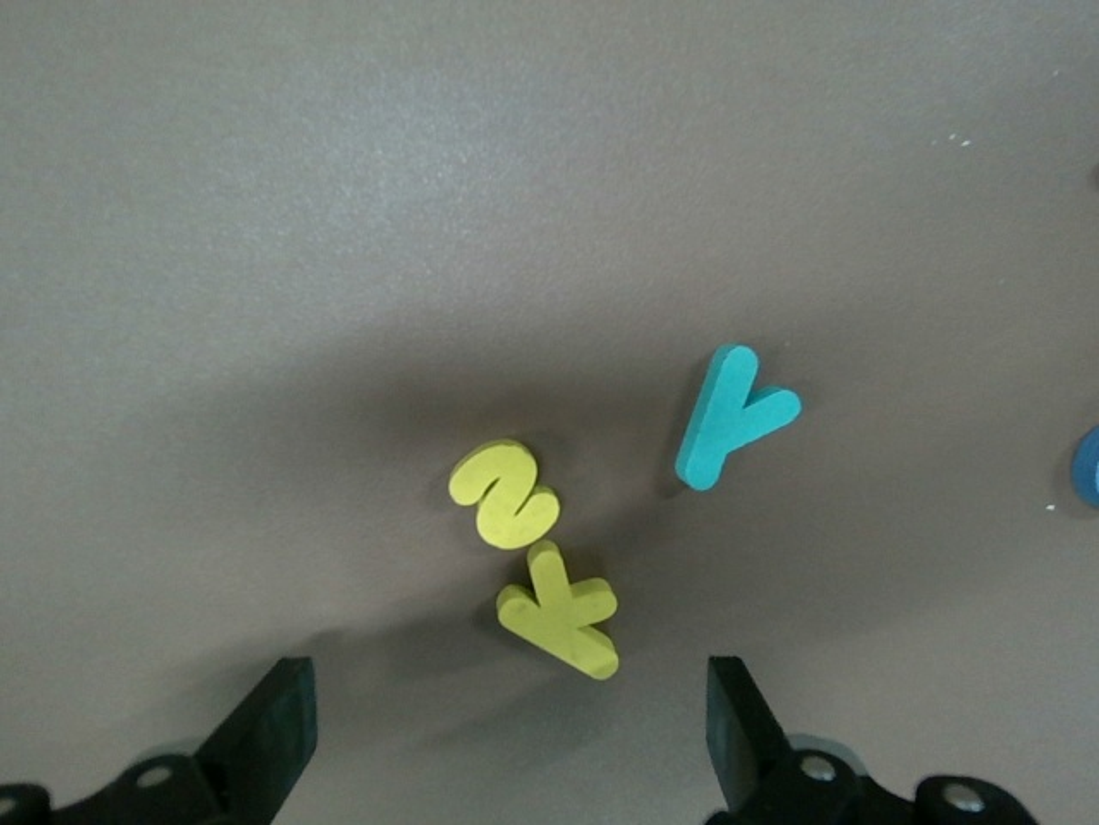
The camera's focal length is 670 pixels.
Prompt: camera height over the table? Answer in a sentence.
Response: The camera is 15.4 cm above the table.

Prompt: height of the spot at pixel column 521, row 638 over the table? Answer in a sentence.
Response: Relative to the table, the height of the spot at pixel column 521, row 638 is 0.0 cm.

